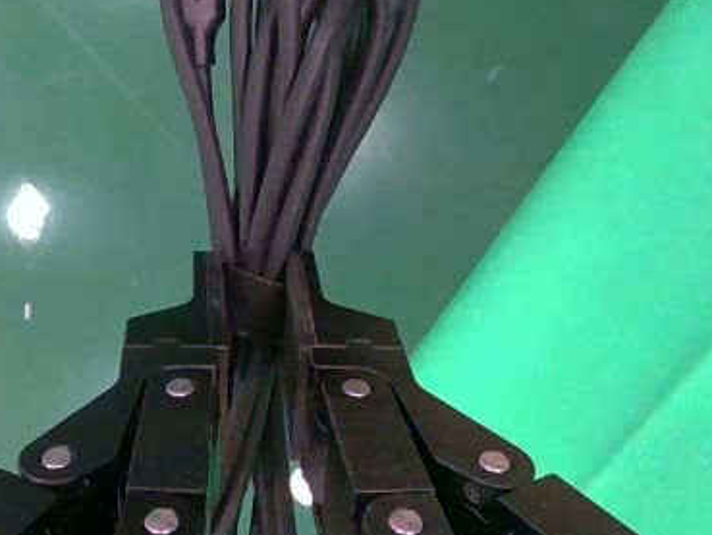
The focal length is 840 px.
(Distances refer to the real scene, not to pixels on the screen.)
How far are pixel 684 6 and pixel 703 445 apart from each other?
0.194 metres

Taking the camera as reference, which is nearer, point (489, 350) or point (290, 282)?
point (290, 282)

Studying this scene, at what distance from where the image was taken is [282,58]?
14.8 centimetres

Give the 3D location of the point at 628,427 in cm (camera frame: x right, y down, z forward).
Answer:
(12.5, 7.6, 42.3)

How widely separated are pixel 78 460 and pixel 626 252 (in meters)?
0.353

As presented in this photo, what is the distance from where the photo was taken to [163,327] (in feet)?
0.454

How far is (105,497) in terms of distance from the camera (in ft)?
0.344

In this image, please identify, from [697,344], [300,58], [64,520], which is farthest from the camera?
[697,344]

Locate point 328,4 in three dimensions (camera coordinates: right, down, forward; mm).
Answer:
(-5, -46, 147)

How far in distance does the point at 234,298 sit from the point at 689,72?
0.306m

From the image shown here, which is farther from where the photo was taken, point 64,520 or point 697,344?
point 697,344

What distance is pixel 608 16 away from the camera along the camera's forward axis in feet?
1.364

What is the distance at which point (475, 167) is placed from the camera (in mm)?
462

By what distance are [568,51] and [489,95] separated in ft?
0.147

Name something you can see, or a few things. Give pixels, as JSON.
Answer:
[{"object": "data cable", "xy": [294, 41]}]

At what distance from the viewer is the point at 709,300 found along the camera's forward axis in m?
0.399

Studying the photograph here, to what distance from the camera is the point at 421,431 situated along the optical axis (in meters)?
0.116

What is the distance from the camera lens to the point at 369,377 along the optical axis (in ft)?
0.414
